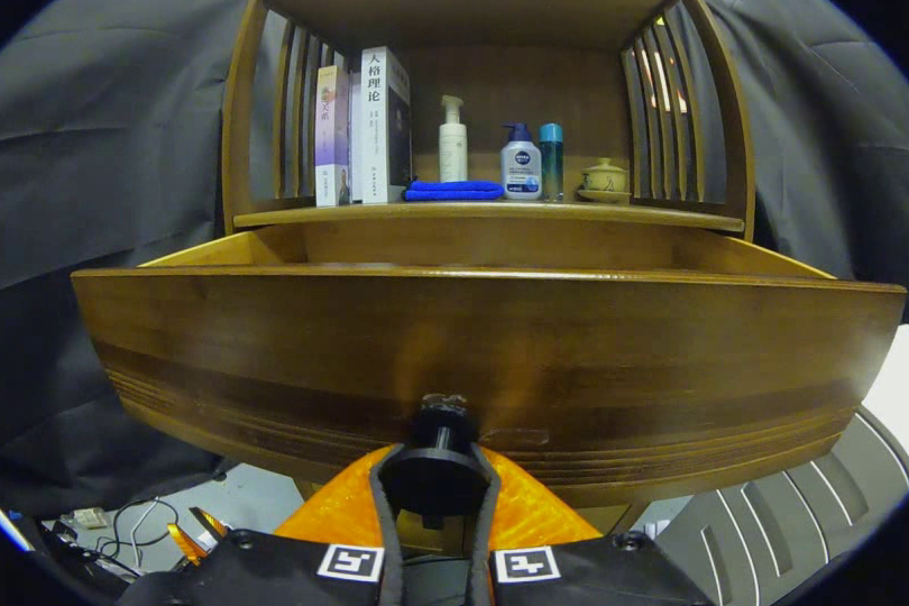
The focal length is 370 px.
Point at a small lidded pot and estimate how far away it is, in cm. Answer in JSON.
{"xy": [605, 177], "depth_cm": 49.3}
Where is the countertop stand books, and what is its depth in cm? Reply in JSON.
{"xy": [370, 125], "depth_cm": 41.9}
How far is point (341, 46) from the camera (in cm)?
49.7
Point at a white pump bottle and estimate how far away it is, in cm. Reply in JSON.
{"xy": [451, 138], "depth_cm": 49.9}
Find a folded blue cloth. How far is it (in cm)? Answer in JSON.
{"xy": [455, 189], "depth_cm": 47.3}
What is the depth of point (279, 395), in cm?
15.6
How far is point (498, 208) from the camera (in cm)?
30.3
